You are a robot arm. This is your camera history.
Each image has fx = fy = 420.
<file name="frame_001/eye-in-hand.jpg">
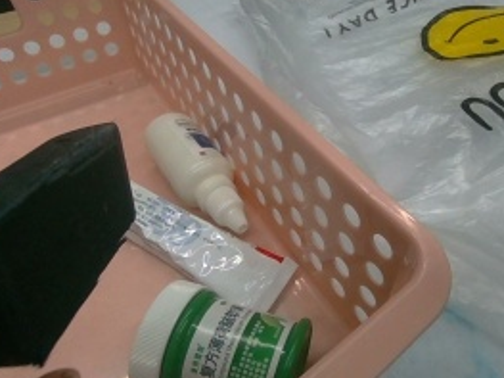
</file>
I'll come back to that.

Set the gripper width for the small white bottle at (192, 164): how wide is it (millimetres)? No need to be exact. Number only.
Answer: 30
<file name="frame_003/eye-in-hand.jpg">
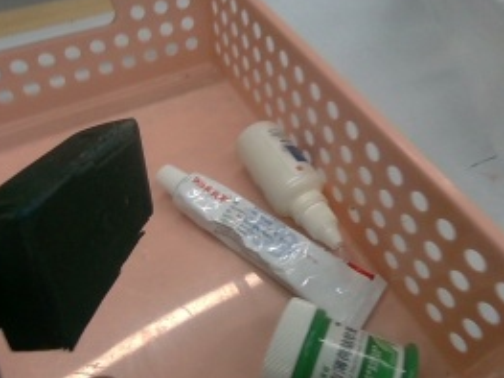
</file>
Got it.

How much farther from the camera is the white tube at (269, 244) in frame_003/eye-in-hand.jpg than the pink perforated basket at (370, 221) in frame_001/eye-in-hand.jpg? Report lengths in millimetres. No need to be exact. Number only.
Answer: 76
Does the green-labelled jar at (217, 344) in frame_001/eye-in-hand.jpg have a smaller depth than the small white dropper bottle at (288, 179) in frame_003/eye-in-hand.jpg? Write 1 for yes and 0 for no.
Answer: 1
